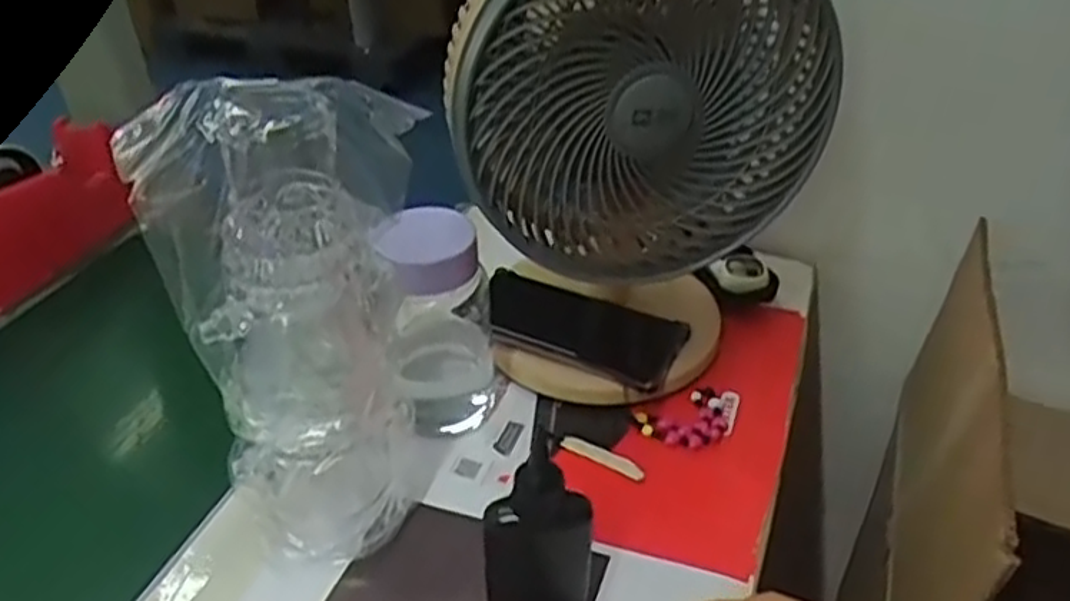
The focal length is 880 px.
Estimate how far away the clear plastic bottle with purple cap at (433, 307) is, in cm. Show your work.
Edges: (421, 207), (462, 434)
Actual size: about 15.8 cm
Size in the image = sqrt((462 - 421)^2 + (434 - 207)^2) = 231 px
Distance = focal length * actual size / size in the image = 880 * 15.8 / 231 = 60.2 cm
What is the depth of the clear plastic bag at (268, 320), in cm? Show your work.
Edges: (311, 76), (292, 551)
Actual size: about 26.1 cm
Size in the image = sqrt((311 - 292)^2 + (551 - 76)^2) = 475 px
Distance = focal length * actual size / size in the image = 880 * 26.1 / 475 = 48.4 cm
